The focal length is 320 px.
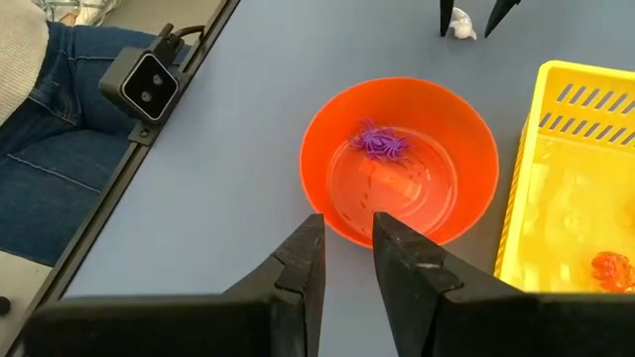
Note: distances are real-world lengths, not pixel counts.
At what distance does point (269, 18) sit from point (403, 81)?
0.595 ft

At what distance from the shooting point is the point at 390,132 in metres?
0.243

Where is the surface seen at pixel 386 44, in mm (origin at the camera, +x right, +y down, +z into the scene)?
(64, -122, 290)

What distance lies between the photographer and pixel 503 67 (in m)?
0.260

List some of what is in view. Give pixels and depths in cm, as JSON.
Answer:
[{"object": "yellow basket", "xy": [570, 144], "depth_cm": 22.4}, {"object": "purple spider trinket", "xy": [382, 142], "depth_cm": 24.1}]

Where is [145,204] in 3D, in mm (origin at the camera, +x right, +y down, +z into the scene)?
(-138, 21, 261)

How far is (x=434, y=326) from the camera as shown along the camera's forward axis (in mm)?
62

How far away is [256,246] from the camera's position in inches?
9.14

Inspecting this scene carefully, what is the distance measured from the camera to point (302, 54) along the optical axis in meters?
0.300

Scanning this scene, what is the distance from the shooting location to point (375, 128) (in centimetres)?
24.5

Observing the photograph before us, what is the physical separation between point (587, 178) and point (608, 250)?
48 mm

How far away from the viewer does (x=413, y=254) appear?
74 mm

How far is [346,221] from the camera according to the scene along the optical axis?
22.5 centimetres

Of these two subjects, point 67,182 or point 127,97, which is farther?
point 67,182

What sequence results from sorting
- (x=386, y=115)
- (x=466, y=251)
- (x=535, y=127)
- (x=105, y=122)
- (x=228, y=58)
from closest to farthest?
1. (x=535, y=127)
2. (x=466, y=251)
3. (x=386, y=115)
4. (x=228, y=58)
5. (x=105, y=122)

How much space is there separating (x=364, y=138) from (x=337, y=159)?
0.025 metres

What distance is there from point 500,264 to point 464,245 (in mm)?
47

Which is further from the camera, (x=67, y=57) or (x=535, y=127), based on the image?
(x=67, y=57)
